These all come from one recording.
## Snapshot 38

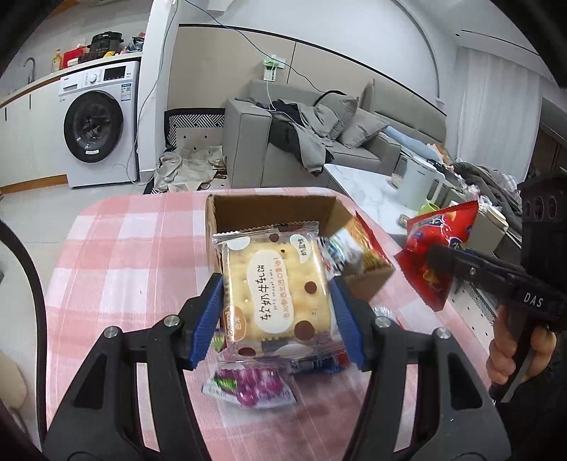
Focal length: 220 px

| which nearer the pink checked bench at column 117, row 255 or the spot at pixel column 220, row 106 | the pink checked bench at column 117, row 255 |
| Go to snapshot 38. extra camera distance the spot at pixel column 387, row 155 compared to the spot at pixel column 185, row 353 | 73.0in |
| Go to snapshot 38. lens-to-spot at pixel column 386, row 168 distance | 79.0in |
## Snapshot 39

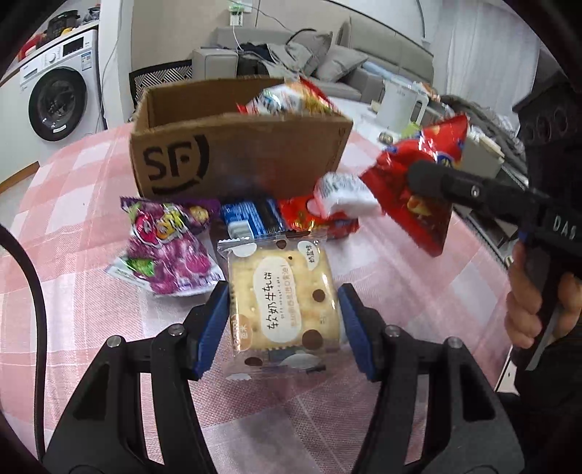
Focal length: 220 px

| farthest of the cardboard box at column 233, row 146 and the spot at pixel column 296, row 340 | the cardboard box at column 233, row 146 |
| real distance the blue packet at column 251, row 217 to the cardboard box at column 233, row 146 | 3.3in |
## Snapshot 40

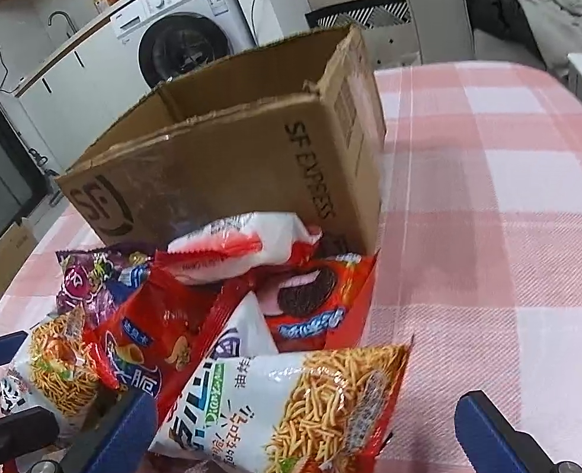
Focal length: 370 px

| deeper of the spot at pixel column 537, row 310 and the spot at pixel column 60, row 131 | the spot at pixel column 60, row 131 |
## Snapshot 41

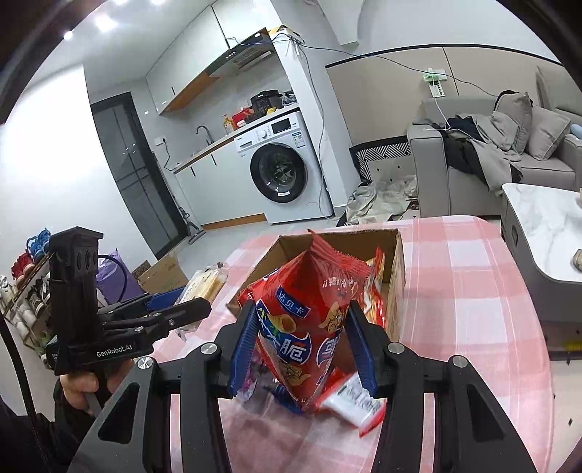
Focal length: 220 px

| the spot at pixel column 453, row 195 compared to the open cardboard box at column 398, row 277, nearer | the open cardboard box at column 398, row 277 |
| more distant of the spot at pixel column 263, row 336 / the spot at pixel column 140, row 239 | the spot at pixel column 140, row 239 |
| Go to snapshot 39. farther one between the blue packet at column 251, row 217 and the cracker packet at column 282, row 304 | the blue packet |
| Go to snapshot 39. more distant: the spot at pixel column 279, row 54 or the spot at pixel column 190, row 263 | the spot at pixel column 279, row 54 |
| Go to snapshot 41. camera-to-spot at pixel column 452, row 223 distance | 17.9in |
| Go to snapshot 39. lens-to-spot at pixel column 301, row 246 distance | 5.2in |
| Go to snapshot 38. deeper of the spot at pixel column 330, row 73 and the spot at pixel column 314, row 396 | the spot at pixel column 330, row 73 |
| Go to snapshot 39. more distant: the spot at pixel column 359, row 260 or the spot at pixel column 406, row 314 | the spot at pixel column 359, row 260 |
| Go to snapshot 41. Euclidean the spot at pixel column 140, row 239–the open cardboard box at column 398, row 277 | 85.0in |
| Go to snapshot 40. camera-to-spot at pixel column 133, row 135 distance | 12.8in |
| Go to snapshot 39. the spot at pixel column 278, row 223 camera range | 10.3in |
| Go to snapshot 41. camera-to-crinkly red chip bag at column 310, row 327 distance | 3.9in |
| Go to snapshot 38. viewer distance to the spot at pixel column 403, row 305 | 15.0in |
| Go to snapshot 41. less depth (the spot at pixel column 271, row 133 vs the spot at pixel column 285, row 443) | the spot at pixel column 285, row 443 |
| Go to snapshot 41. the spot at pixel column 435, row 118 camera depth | 54.4in |
